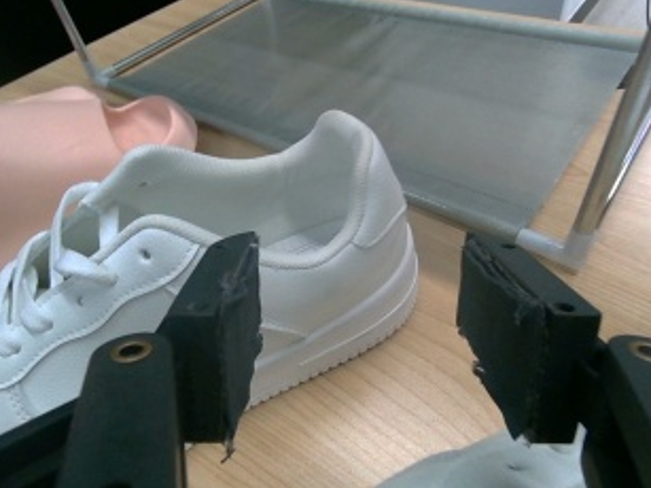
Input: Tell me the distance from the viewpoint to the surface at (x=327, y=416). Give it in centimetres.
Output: Approx. 21.2 centimetres
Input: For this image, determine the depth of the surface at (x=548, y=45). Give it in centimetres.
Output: Approx. 40.6 centimetres
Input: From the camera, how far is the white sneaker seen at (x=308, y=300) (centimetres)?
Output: Approx. 18.4 centimetres
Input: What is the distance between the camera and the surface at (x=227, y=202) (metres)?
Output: Approx. 0.222 metres
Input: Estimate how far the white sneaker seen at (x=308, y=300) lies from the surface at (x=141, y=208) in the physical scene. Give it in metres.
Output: Approx. 0.084 metres
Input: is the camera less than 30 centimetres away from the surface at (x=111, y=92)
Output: No
